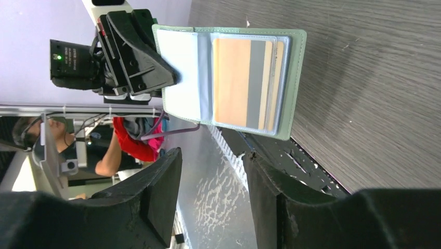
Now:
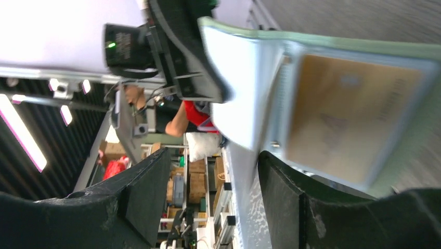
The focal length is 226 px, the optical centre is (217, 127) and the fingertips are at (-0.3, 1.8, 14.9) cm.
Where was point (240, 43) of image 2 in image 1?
[185, 37]
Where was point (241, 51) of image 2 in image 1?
[186, 43]
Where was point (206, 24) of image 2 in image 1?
[158, 27]
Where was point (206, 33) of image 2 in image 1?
[158, 35]
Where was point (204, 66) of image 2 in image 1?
[157, 59]
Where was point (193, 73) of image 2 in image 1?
[146, 69]
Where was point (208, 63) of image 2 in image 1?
[161, 58]
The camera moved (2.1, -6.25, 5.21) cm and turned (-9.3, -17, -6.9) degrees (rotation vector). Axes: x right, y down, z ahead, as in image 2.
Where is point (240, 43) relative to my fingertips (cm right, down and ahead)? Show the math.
In image 1: (185, 37)
Lens distortion: small
Without the rotation = (185, 37) rotated by (9.3, 17, 6.9) degrees = (267, -10)
Parallax in y = -10 − 43 = -53 px
Pixels from centre = -10 − 127 = -137 px
Depth = (focal length × move down − pixels from centre × move ahead) ÷ parallax = (226 × (-6.25) − (-137) × 5.21) ÷ (-53) = (-1412.5 − (-713.77)) ÷ (-53) = -698.73 ÷ (-53) = 13.2 cm
Right of the camera = (x − centre x) × depth ÷ focal length = (240 − 217) × 13.2 ÷ 226 = 1.3 cm
Down from the camera = (y − centre y) × depth ÷ focal length = (43 − 127) × 13.2 ÷ 226 = -4.9 cm
From the fingertips = (right, down, depth) − fingertips = (1.3, -4.9, 13.2) − (-0.3, 1.8, 14.9) = (1.6, -6.7, -1.7) cm
Between the fingers? no
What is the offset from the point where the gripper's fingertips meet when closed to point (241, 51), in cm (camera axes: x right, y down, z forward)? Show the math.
In image 1: (186, 43)
Lens distortion: small
Without the rotation = (186, 43) rotated by (9.3, 17, 6.9) degrees = (268, -2)
Parallax in y = -2 − 51 = -53 px
Pixels from centre = -2 − 127 = -129 px
Depth = (focal length × move down − pixels from centre × move ahead) ÷ parallax = (226 × (-6.25) − (-129) × 5.21) ÷ (-53) = (-1412.5 − (-672.09)) ÷ (-53) = -740.41 ÷ (-53) = 14.0 cm
Right of the camera = (x − centre x) × depth ÷ focal length = (241 − 217) × 14.0 ÷ 226 = 1.5 cm
Down from the camera = (y − centre y) × depth ÷ focal length = (51 − 127) × 14.0 ÷ 226 = -4.7 cm
From the fingertips = (right, down, depth) − fingertips = (1.5, -4.7, 14.0) − (-0.3, 1.8, 14.9) = (1.8, -6.5, -0.9) cm
Between the fingers? no
